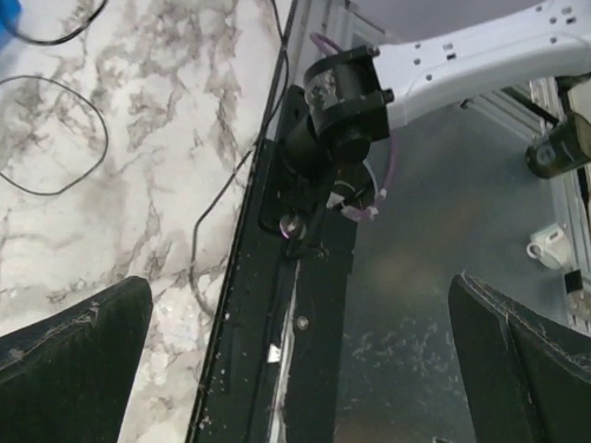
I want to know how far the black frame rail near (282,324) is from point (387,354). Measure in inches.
about 4.9 inches
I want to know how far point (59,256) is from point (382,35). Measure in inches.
about 22.2 inches
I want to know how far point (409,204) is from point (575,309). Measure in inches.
about 12.7 inches
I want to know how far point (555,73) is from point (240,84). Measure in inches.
about 12.8 inches
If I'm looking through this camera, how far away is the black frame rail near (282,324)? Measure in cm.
about 48.1 centimeters
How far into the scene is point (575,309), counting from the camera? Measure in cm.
about 72.7 centimeters
